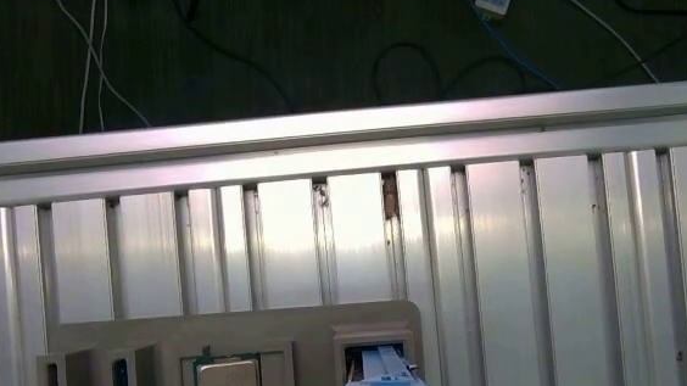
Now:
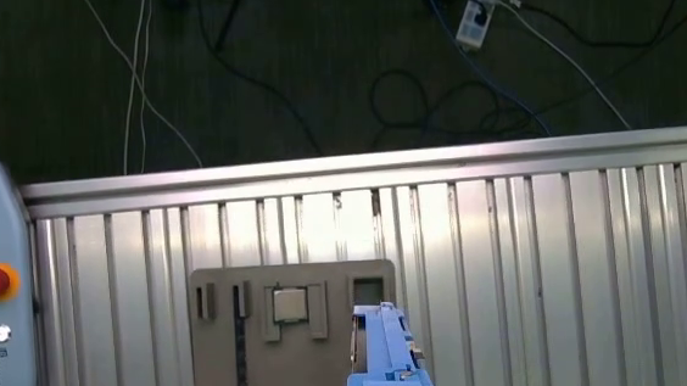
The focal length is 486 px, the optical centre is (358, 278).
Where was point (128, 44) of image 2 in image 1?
[83, 12]
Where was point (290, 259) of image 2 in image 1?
[235, 302]
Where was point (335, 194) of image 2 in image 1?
[317, 181]
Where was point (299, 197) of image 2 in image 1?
[251, 187]
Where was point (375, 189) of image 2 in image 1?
[389, 171]
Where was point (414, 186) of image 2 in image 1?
[460, 168]
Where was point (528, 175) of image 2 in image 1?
[662, 148]
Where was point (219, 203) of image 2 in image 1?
[108, 199]
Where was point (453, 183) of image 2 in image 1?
[530, 161]
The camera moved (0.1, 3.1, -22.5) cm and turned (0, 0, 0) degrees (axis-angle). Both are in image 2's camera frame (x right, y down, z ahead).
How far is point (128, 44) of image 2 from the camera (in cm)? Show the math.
In image 1: (83, 12)
Lens distortion: small
With the camera's turn undone = (83, 12) rotated by (0, 0, 0) degrees = (83, 12)
Shift in x = 83 - 128 = -45 px
Pixels from centre = 83 - 358 = -275 px
Depth = (focal length * move right - pixels from centre * move ahead) / shift = (486 * 0.1 - (-275) * (-22.5)) / (-45) = (48.6 - 6187.5) / (-45) = -6138.9 / (-45) = 136.4 cm
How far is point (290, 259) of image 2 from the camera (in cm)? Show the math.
In image 1: (235, 302)
Lens distortion: small
With the camera's turn undone = (235, 302) rotated by (0, 0, 0) degrees = (235, 302)
Shift in x = 235 - 290 = -55 px
Pixels from centre = 235 - 358 = -123 px
Depth = (focal length * move right - pixels from centre * move ahead) / shift = (486 * 0.1 - (-123) * (-22.5)) / (-55) = (48.6 - 2767.5) / (-55) = -2718.9 / (-55) = 49.4 cm
